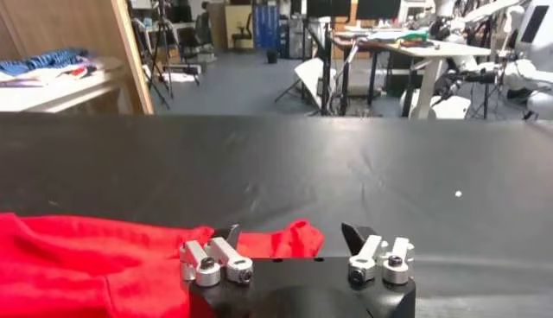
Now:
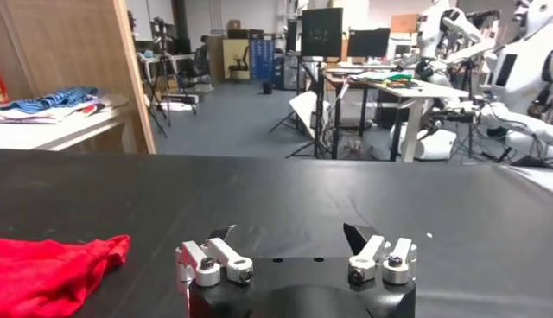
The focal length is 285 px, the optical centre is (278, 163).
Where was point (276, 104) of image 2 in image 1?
[281, 74]
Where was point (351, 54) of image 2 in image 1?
[360, 17]
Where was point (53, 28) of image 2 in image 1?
out of view
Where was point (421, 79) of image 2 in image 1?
[436, 39]
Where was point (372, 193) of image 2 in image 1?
[388, 150]
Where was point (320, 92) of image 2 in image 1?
[327, 58]
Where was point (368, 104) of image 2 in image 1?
[377, 72]
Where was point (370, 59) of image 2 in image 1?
[380, 22]
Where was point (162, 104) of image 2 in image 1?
[164, 75]
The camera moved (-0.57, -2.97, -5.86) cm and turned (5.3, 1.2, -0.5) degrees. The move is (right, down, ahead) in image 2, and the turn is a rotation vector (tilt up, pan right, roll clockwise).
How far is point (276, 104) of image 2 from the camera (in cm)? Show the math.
Match in image 1: (281, 74)
Lens distortion: small
Without the rotation = (281, 74) rotated by (-5.3, -1.2, 0.5) degrees = (276, 102)
Parallax in y = 102 - 104 = -2 px, too small to triangulate
Depth by eye: about 480.8 cm
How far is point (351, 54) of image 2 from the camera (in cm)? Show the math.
Match in image 1: (360, 17)
Lens distortion: small
Without the rotation = (360, 17) rotated by (-5.3, -1.2, 0.5) degrees = (351, 50)
Parallax in y = 50 - 54 = -4 px, too small to triangulate
Depth by eye: about 365.2 cm
